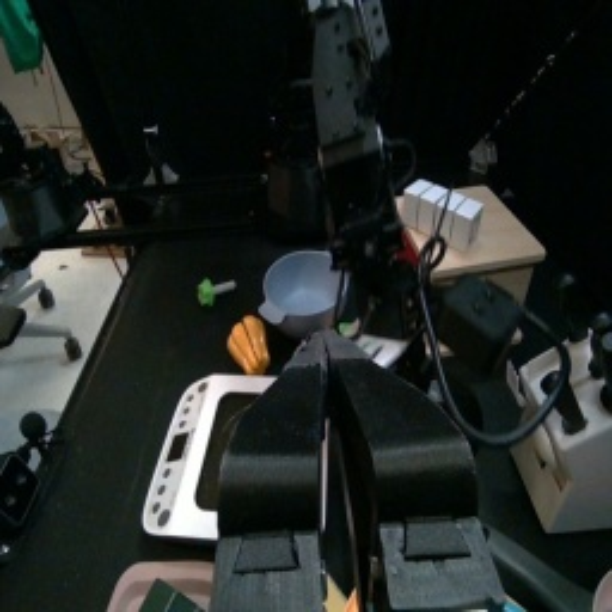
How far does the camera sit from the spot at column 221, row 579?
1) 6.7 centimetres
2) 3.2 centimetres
1
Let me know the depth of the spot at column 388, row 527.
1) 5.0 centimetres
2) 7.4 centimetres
2
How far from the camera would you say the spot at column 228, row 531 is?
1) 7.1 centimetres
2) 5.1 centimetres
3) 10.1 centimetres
1
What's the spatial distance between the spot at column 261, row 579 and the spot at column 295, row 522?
0.9 centimetres.
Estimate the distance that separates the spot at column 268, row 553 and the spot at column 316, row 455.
1.6 centimetres.
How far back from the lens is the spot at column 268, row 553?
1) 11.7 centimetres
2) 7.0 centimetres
2
